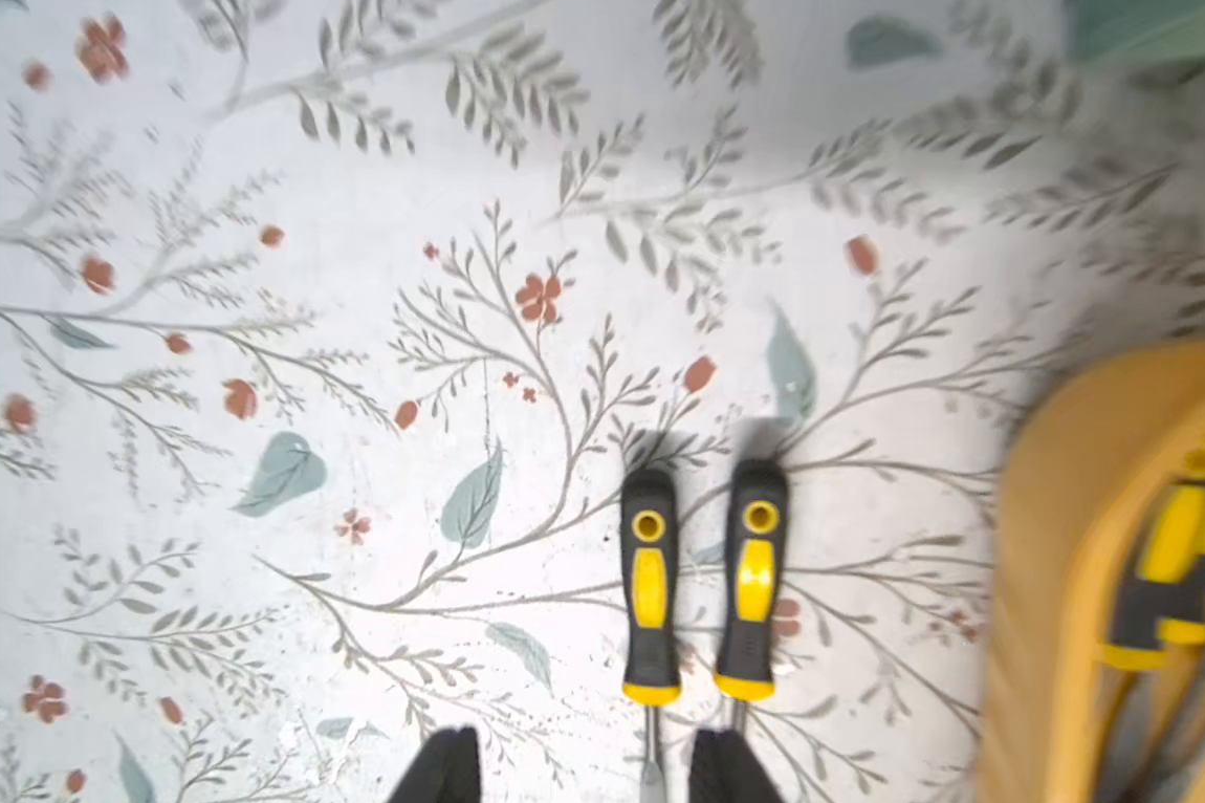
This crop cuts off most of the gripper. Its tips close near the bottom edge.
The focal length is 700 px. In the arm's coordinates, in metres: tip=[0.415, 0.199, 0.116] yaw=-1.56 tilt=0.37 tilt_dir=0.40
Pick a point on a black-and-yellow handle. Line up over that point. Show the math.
Black-and-yellow handle: pixel (753, 554)
Where the gripper would land: (649, 522)
Offset right in the image ≈ 0.028 m
Offset up in the image ≈ -0.006 m
Image right, in the arm's axes = (cos(yaw), sin(yaw)) = (cos(-1.56), sin(-1.56)) = (0.011, -1.000)
Image up, in the arm's axes = (-sin(yaw), cos(yaw)) = (1.000, 0.011)
Move = offset right × image right + offset up × image up = 0.028 × (0.011, -1.000) + (-0.006) × (1.000, 0.011) = (-0.006, -0.028) m
New position = tip + move = (0.415, 0.199) + (-0.006, -0.028) = (0.409, 0.171) m
Distance to move = √((-0.006)² + (-0.028)²) = 0.029 m
Lined up before moving (within 0.02 m)? 0.029 ≥ 0.02, so no
